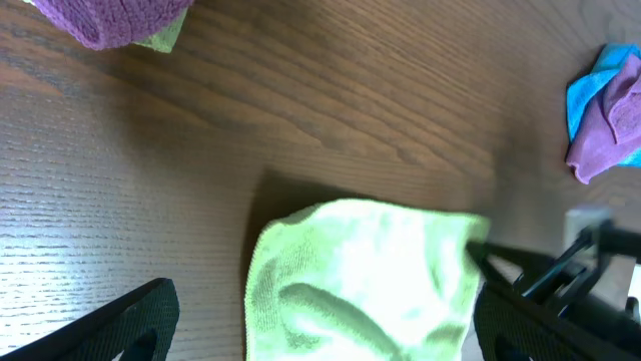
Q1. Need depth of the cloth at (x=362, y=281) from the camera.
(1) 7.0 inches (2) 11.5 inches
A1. (2) 11.5 inches

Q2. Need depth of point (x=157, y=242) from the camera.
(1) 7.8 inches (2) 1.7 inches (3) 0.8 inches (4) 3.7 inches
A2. (1) 7.8 inches

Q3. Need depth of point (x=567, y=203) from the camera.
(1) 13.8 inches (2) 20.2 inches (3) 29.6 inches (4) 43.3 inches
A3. (2) 20.2 inches

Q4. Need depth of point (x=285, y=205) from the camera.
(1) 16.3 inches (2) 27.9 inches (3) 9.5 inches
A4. (3) 9.5 inches

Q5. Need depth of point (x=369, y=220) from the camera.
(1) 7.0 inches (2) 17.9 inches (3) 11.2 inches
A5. (3) 11.2 inches

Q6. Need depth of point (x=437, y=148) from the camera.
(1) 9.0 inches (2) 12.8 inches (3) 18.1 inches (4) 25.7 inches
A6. (2) 12.8 inches

